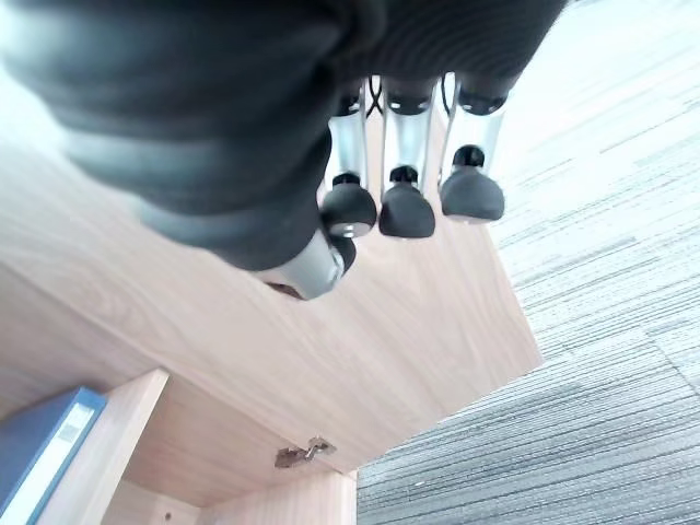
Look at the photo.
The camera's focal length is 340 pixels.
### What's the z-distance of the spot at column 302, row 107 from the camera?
6.0 centimetres.

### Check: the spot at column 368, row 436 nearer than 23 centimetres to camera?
No.

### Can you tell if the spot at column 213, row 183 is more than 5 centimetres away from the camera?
Yes.

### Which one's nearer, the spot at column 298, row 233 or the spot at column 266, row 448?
The spot at column 298, row 233.

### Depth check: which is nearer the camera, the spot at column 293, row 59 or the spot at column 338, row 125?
The spot at column 293, row 59.

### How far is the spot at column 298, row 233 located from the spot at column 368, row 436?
52.1 centimetres.

